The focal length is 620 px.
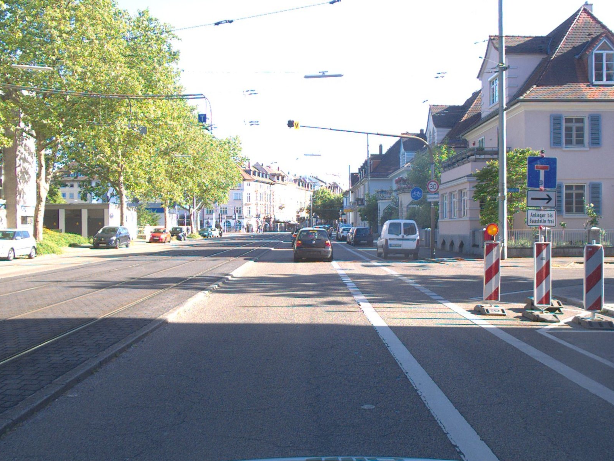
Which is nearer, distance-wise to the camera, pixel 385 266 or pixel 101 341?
pixel 101 341

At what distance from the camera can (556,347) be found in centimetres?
810

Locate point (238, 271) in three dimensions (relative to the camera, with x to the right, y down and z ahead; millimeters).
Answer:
(-2191, 1254, 19808)

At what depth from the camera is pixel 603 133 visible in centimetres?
2934

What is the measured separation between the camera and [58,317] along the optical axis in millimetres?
9762

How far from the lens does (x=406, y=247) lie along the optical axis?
94.0ft

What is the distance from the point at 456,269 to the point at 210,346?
15.5m

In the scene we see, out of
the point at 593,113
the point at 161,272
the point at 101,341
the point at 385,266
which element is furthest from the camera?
the point at 593,113

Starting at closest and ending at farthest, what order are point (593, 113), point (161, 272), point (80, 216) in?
point (161, 272) → point (593, 113) → point (80, 216)

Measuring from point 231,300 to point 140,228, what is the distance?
6317cm

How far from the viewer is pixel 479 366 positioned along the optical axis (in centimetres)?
695

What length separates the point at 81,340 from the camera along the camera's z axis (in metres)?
7.82

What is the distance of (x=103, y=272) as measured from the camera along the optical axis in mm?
19428

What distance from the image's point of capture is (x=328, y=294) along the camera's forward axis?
13.9 meters

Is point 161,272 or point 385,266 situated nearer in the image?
point 161,272

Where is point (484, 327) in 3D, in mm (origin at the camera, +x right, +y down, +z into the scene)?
(2746, 1429, 9504)

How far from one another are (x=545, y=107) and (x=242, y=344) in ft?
82.1

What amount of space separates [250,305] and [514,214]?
879 inches

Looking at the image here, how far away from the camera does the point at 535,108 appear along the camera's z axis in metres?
29.3

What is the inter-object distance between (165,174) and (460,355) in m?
62.6

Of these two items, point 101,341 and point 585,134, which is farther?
point 585,134

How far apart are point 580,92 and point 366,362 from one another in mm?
26533

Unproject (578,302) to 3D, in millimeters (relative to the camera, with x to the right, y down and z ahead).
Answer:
(5685, 1429, 12868)
